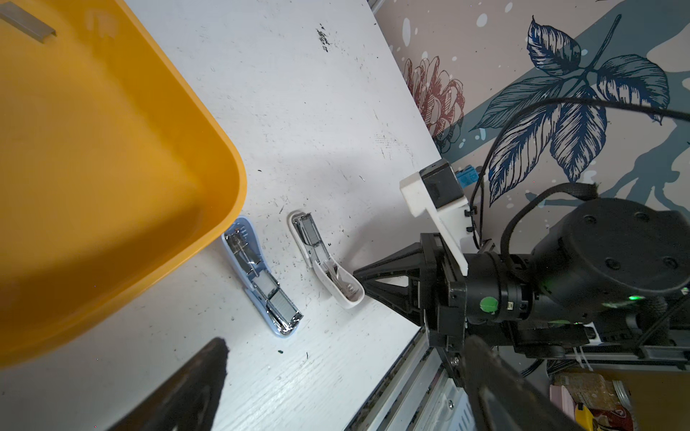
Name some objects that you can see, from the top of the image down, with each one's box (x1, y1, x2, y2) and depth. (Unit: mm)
1. white plastic tool: [288, 210, 365, 309]; 253 mm
2. gray metal piece: [379, 349, 441, 431]; 274 mm

